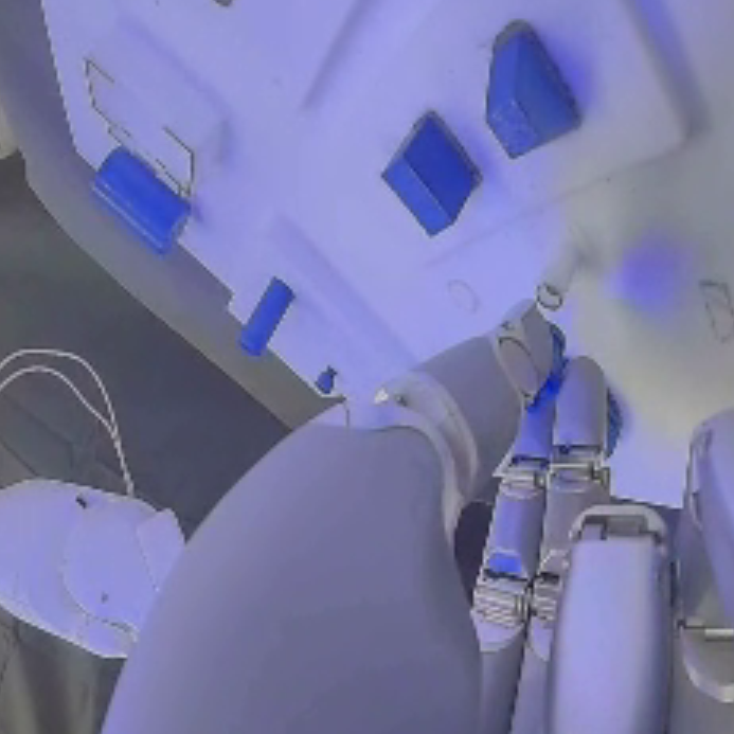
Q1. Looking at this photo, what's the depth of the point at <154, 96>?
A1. 17.5 centimeters

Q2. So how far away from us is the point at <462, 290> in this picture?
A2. 17.4 centimeters

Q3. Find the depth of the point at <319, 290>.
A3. 22.5 centimeters

